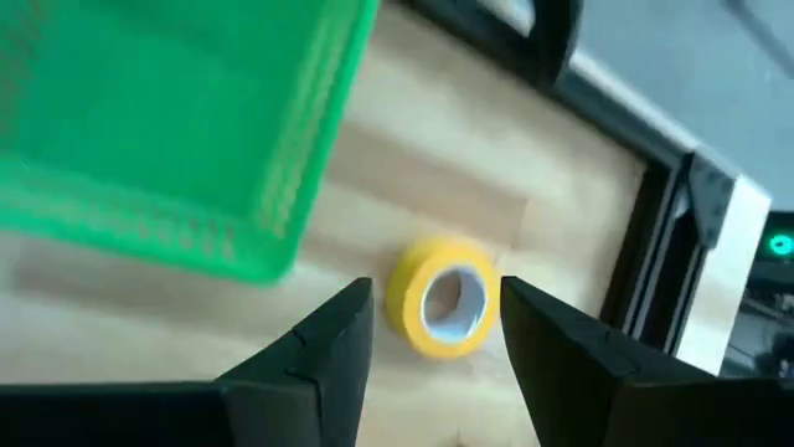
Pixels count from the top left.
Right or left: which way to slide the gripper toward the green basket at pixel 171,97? left
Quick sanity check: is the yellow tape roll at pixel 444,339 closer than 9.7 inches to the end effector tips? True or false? true
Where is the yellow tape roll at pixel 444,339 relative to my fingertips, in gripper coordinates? 1.1 centimetres to the right, 7.8 centimetres down and 8.4 centimetres forward
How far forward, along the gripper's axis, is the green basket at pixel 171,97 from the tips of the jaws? 8.0 centimetres
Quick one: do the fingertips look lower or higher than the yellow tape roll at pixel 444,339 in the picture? higher
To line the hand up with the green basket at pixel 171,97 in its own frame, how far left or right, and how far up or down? 10.8 centimetres to the left and 4.6 centimetres up
